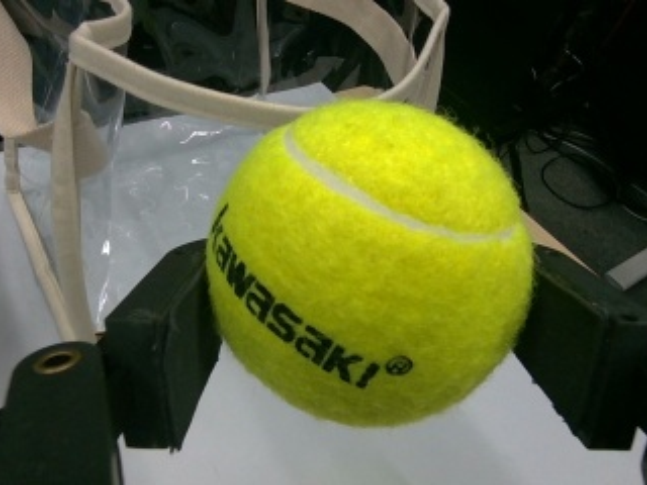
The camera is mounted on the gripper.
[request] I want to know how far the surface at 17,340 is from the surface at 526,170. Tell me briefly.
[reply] About 64.6 inches, straight-line.
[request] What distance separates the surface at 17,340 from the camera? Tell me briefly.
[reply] Close to 11.5 inches.
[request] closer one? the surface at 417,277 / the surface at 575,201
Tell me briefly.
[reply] The surface at 417,277 sits closer.
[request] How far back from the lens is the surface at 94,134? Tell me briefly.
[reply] I'd say 7.4 inches.
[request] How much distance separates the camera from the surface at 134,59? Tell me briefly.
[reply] 14.7 inches from the camera.
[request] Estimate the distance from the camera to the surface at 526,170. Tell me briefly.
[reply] 62.7 inches from the camera.
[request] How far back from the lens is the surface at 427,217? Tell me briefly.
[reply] That's 2.5 inches.
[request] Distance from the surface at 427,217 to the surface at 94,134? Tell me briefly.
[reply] That's roughly 6.8 inches.
